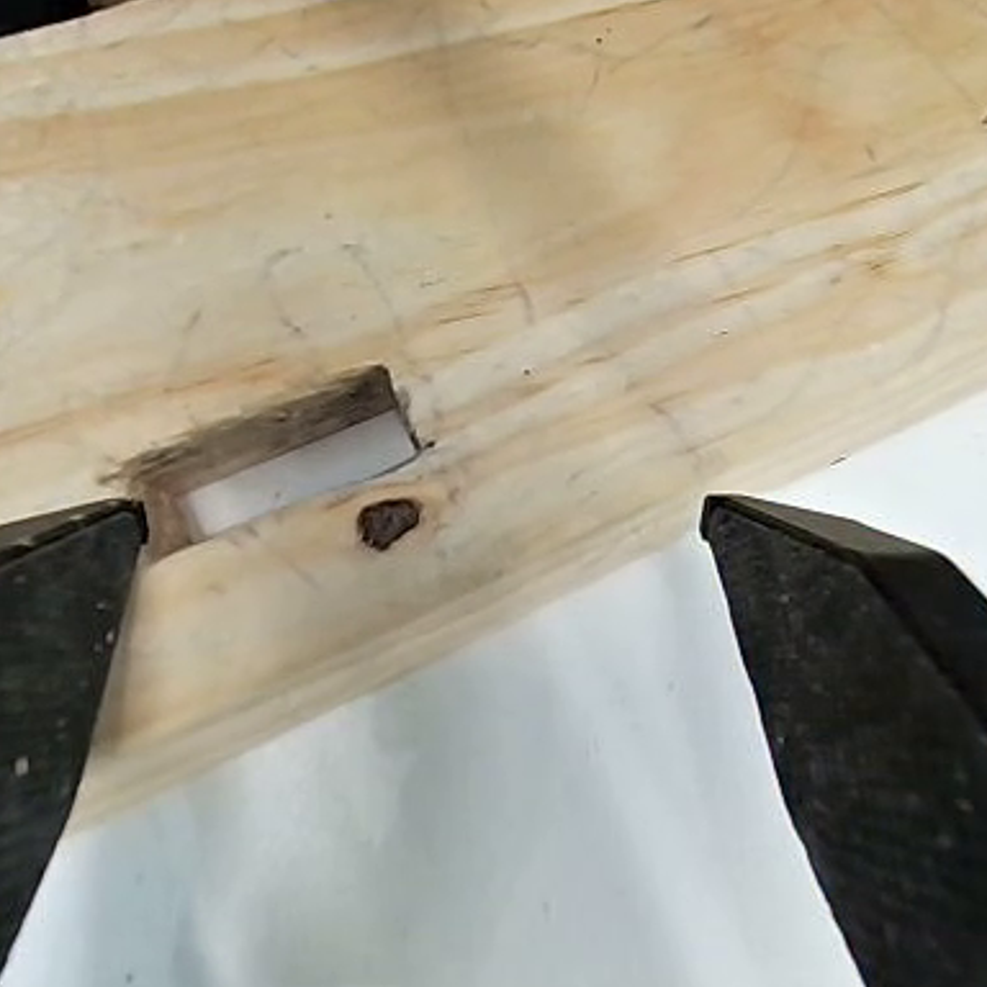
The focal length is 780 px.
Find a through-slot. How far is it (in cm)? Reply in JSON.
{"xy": [276, 453], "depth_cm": 11.3}
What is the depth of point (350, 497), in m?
0.11
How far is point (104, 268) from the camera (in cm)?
11.7
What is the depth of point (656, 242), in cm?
12.7
